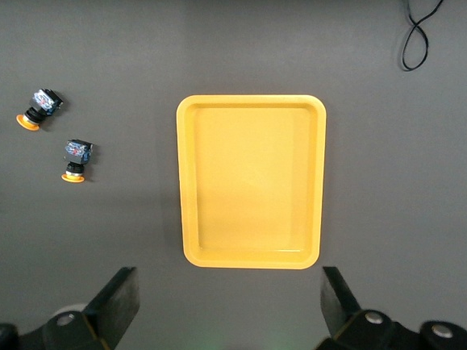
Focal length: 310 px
<question>In this image, is the tray narrower than 20 cm?</question>
<answer>no</answer>
